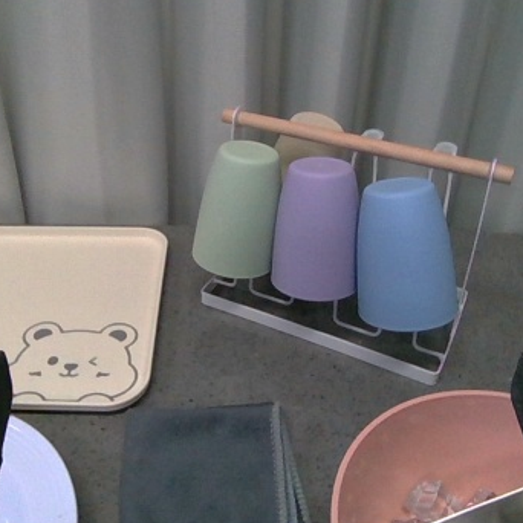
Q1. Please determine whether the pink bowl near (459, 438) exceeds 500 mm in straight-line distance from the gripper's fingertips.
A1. No.

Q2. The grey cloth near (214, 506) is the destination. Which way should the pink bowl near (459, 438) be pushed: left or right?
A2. Left.

